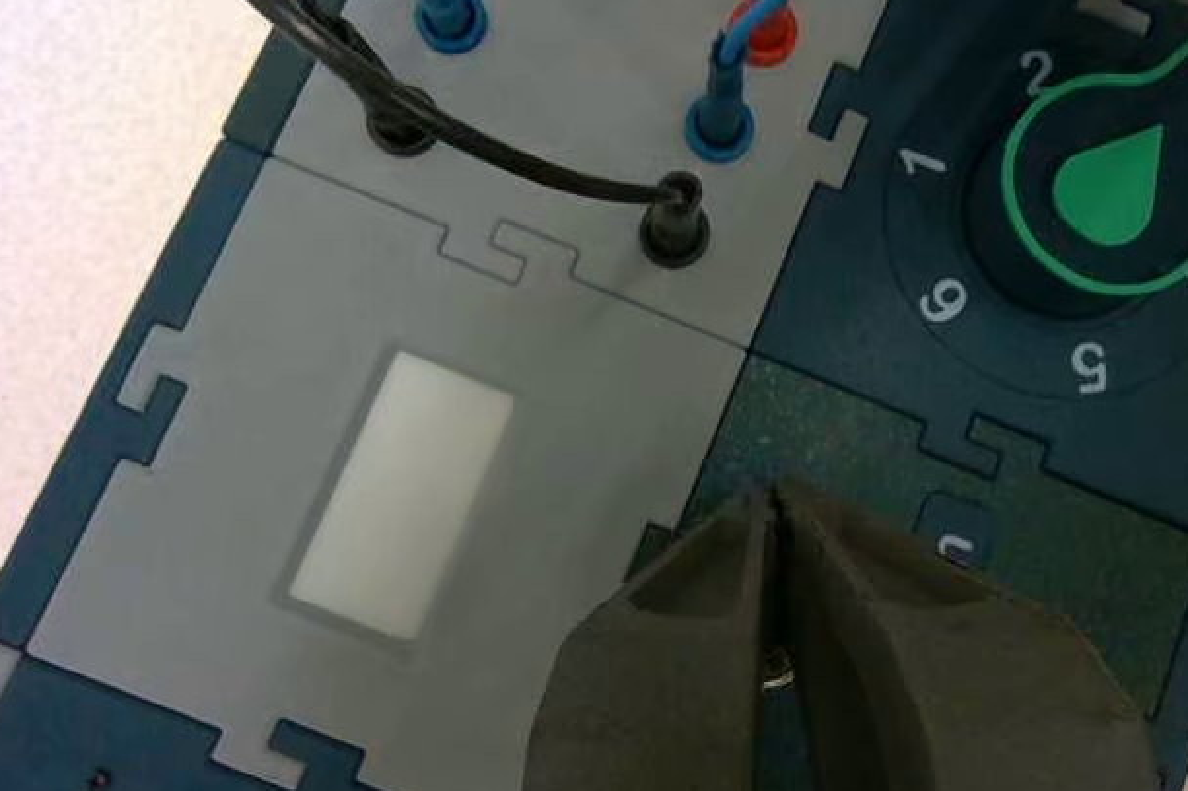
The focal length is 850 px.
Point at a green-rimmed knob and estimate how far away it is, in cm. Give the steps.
Location: (1097, 220)
Endpoints: (1092, 74), (1170, 285)
Size in the image = sqrt((1170 - 1092)^2 + (285 - 74)^2) = 225 px
Physical size: about 4.1 cm
Distance from the camera = focal length * physical size / size in the image = 850 * 4.1 / 225 = 15.5 cm
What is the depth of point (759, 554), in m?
0.106
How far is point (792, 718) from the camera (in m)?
0.156
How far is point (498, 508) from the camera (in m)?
0.157
